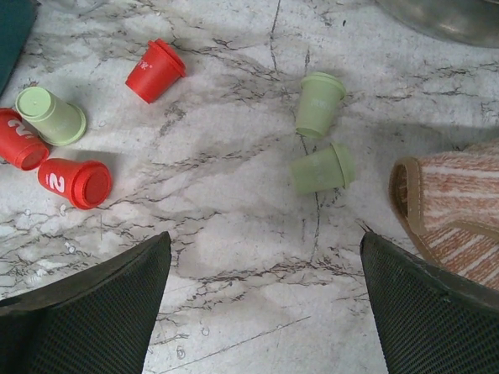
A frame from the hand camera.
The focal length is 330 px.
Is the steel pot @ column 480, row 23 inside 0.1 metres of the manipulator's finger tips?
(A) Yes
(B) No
(B) No
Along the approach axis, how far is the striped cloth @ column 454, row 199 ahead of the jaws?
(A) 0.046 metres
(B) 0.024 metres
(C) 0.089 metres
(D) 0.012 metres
(A) 0.046 metres
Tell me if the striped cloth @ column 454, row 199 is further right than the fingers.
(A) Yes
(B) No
(A) Yes
